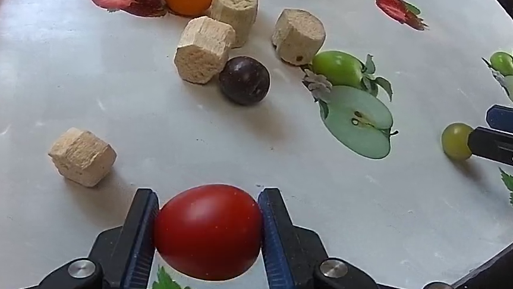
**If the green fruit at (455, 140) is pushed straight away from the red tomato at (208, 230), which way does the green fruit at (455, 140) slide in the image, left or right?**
Right.

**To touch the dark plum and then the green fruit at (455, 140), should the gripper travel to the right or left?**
Right.

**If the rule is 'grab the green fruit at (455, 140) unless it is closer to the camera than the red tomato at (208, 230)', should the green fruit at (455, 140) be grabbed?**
Yes.

